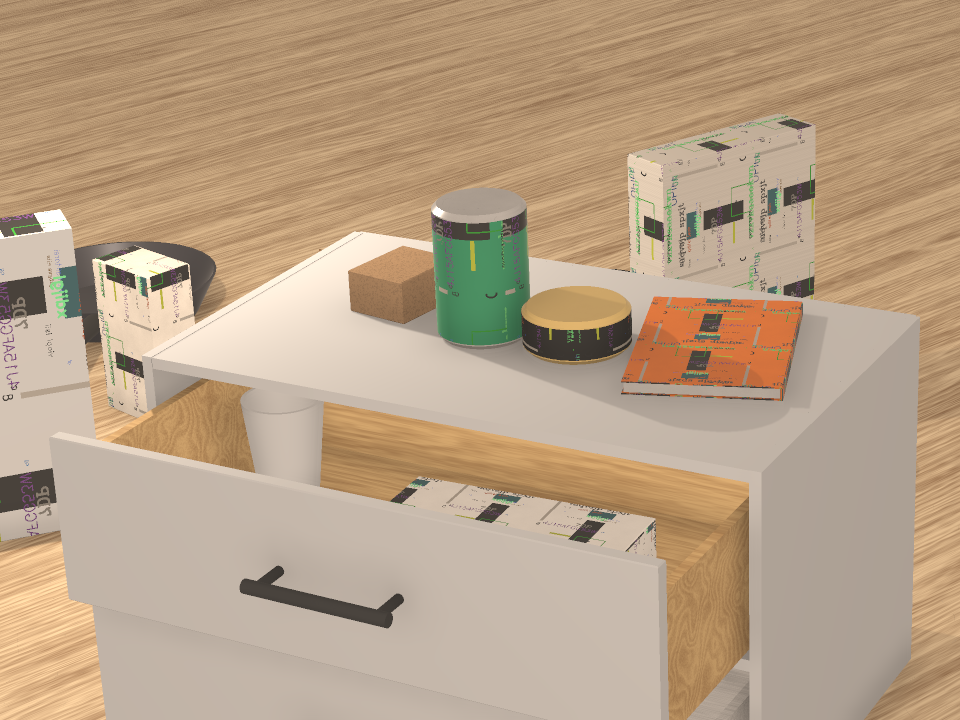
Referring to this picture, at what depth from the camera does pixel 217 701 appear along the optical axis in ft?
5.986

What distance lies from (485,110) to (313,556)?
191.5cm

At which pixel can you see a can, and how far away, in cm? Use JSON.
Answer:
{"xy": [480, 266], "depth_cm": 183.6}

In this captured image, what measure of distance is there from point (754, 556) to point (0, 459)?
870mm

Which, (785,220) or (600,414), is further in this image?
(785,220)

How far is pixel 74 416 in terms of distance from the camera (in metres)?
2.263

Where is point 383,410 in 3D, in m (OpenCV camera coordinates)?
(-0.072, 0.038, 1.784)

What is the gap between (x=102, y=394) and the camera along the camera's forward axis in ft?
8.546

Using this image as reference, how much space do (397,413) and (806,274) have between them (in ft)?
2.597

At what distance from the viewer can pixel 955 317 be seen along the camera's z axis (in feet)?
8.857

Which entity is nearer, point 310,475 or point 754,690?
point 754,690

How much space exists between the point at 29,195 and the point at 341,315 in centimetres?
141.3

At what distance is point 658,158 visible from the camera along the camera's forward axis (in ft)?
7.607

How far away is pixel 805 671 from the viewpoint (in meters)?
1.779

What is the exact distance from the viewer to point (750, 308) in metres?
1.892

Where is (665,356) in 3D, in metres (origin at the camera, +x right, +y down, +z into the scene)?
(0.140, -0.003, 1.809)

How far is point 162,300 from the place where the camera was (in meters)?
2.471
